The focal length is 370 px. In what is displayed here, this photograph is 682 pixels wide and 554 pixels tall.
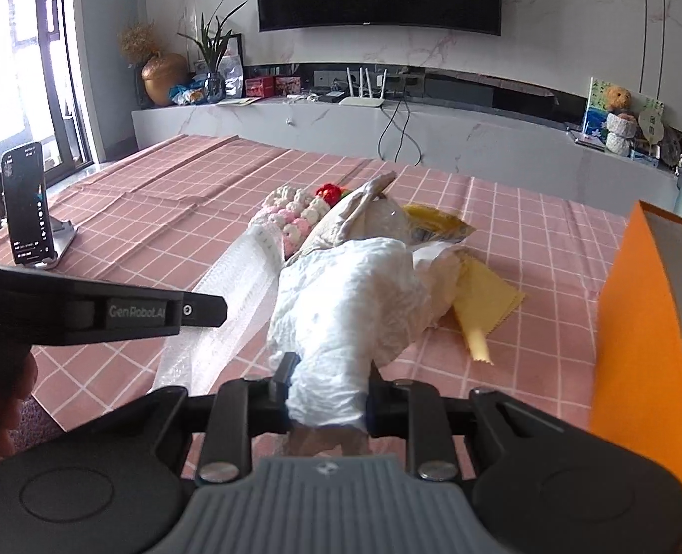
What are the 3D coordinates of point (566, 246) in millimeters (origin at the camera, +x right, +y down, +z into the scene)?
(280, -37, 402)

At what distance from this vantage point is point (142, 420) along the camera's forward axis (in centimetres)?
7.4

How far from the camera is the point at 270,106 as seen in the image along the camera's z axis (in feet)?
5.483

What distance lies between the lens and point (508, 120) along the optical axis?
4.591 feet

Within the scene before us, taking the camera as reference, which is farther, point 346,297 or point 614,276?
point 614,276

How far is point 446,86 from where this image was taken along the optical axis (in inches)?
60.17

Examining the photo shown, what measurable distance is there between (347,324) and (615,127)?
5.444ft

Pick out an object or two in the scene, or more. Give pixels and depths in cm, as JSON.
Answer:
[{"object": "orange box", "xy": [644, 329], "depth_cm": 17.2}, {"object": "crumpled white tissue wad", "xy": [350, 309], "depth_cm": 13.2}]

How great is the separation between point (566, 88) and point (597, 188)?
0.469 m

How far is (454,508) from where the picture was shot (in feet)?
0.177

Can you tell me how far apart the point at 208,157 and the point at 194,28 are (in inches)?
71.95

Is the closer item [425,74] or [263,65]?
[425,74]

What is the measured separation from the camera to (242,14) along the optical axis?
1670mm

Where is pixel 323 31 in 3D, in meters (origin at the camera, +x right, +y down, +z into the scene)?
(-0.080, -1.237, 1.587)

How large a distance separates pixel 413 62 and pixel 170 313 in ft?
5.821

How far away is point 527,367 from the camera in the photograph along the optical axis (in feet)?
0.855

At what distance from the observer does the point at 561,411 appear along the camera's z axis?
22.4 centimetres

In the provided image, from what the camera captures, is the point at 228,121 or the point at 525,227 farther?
the point at 228,121
